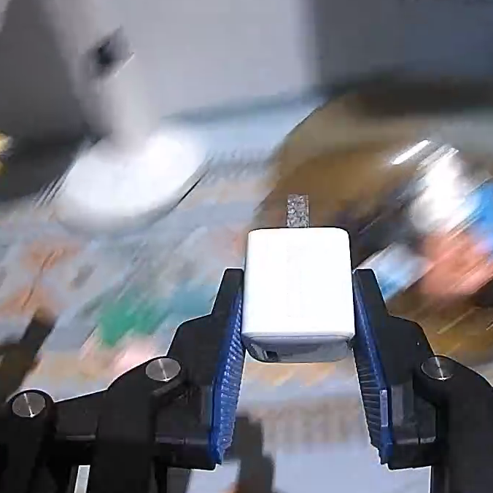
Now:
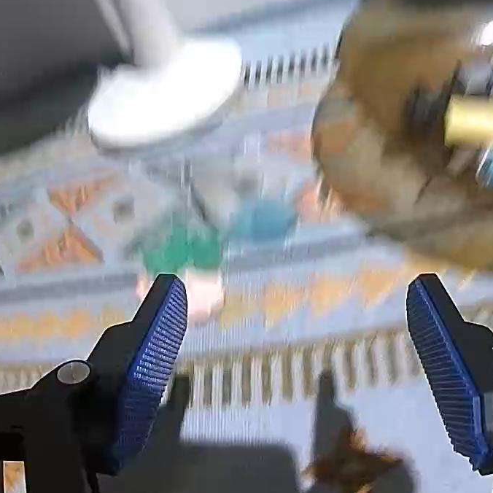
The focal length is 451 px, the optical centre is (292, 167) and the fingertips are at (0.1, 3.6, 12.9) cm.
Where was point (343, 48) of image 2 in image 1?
[287, 152]
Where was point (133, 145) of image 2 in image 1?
[100, 218]
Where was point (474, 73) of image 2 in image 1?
[407, 183]
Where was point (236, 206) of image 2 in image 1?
[179, 285]
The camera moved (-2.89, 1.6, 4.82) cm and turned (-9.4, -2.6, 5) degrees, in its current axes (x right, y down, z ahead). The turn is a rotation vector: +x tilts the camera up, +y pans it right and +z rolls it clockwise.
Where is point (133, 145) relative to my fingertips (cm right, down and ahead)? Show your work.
Same point in image 1: (100, 218)
Lens distortion: too large to triangulate
Depth ≈ 35.6 cm
Right of the camera ≈ -13.2 cm
Down from the camera ≈ -1.8 cm
Offset = (right, down, depth) − fingertips = (-13.2, -1.8, 35.6) − (0.1, 3.6, 12.9) = (-13.3, -5.4, 22.7) cm
Between the fingers? no
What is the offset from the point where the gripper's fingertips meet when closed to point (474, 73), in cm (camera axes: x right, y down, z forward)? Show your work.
Same point in image 1: (407, 183)
Lens distortion: too large to triangulate
Depth ≈ 31.5 cm
Right of the camera ≈ 13.7 cm
Down from the camera ≈ -7.1 cm
Offset = (right, down, depth) − fingertips = (13.7, -7.1, 31.5) − (0.1, 3.6, 12.9) = (13.6, -10.7, 18.6) cm
Between the fingers? no
